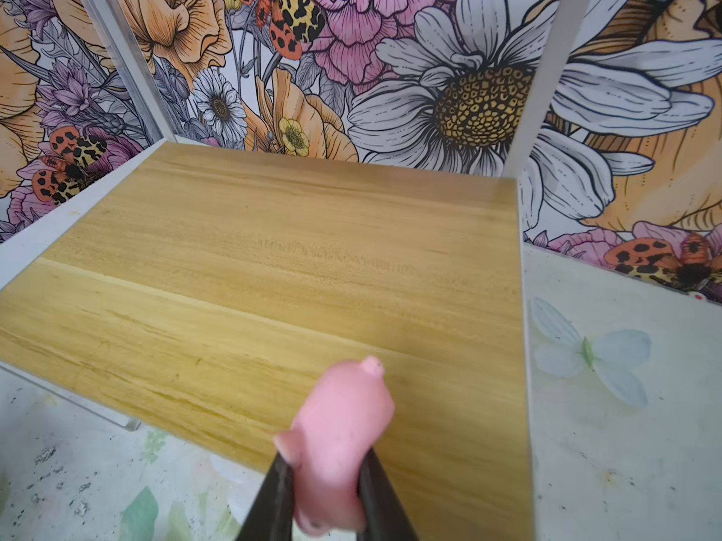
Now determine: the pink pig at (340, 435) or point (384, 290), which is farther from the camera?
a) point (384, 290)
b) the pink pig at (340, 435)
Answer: a
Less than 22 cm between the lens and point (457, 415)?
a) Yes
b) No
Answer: a
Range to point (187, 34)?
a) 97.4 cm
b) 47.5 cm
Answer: b
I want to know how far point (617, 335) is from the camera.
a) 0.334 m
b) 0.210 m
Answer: a
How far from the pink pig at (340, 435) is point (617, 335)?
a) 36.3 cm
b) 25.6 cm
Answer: a
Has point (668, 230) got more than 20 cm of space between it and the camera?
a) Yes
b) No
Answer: a
